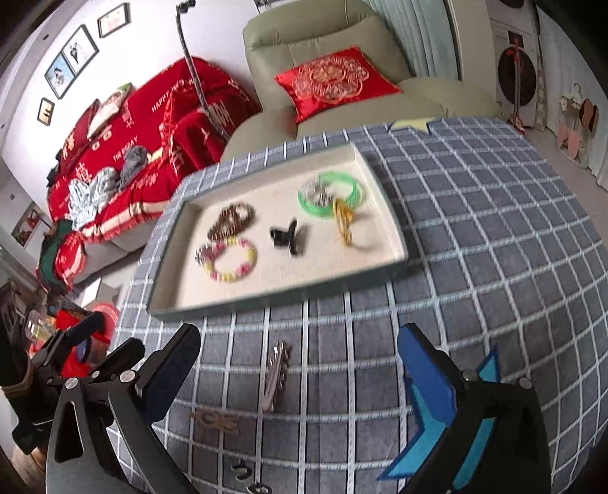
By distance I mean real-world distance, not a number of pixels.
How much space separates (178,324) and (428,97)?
91.1 centimetres

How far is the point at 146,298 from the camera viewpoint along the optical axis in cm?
30.8

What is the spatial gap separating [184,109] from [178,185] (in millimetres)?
369

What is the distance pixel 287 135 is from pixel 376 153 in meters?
0.424

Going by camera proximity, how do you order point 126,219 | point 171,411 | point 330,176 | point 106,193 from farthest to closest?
point 106,193
point 126,219
point 330,176
point 171,411

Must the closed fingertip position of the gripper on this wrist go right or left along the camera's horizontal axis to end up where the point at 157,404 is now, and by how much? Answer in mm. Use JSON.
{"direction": "left", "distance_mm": 52}

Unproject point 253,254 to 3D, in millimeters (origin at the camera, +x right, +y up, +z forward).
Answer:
(-51, 6, 268)

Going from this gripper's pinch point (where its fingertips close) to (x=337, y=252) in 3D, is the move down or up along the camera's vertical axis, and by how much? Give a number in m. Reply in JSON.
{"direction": "up", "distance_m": 0.044}

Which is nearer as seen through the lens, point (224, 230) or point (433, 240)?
point (433, 240)

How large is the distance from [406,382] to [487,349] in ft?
0.250

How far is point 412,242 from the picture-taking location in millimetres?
214

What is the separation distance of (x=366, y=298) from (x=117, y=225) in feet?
4.565

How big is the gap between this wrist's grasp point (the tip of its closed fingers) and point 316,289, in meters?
0.070

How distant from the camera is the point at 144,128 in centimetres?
115.7

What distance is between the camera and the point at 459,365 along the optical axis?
137mm

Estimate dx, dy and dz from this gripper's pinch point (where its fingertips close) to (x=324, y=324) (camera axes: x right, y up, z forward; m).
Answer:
(0.022, -0.021, 0.070)

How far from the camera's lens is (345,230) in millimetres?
247

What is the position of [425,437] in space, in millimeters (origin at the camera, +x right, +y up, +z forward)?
(95, -132, 116)

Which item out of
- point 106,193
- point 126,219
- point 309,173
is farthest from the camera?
point 106,193

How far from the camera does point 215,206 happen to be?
14.50 inches

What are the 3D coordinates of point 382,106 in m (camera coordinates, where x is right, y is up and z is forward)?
(0.268, 0.481, 0.588)

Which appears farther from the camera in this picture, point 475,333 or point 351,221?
point 351,221

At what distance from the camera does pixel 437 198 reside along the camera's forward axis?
0.763 ft

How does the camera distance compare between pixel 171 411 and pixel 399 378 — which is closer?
pixel 399 378

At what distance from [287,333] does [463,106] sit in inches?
31.20

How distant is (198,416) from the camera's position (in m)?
0.180

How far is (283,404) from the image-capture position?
0.553 feet
